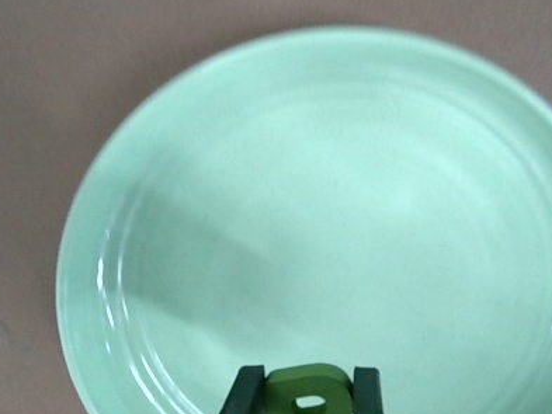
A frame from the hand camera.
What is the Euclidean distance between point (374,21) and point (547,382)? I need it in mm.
150 millimetres
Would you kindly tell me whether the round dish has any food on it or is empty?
It's empty.
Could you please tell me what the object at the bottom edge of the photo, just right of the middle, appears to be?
It appears to be the tip of the gripper, with a green piece between two dark parts.
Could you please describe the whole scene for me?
A large, round, pale mint-green plate fills most of the view and runs past the edges of the photo, resting on a plain brownish surface. A soft shadow falls across its left side, and light glints off its glossy rim. At the bottom, part of a green and dark gripper reaches into view.
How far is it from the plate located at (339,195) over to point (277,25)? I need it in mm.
63 millimetres
